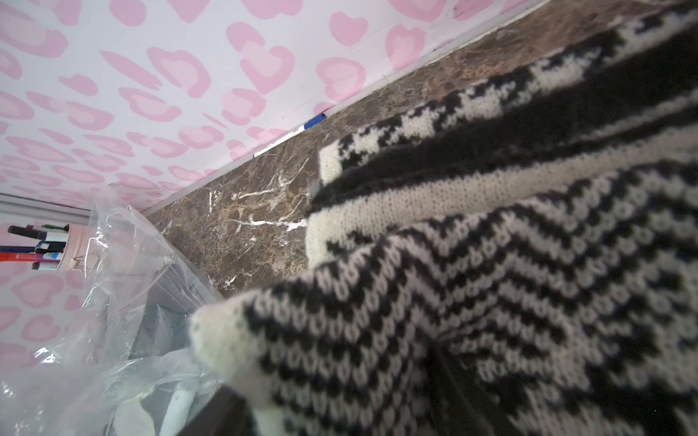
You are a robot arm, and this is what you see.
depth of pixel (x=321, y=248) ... 12.8 cm
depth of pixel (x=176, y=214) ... 49.4 cm
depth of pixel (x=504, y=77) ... 10.7 cm
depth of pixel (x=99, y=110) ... 33.5 cm
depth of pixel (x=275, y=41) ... 25.7 cm
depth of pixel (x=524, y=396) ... 8.0 cm
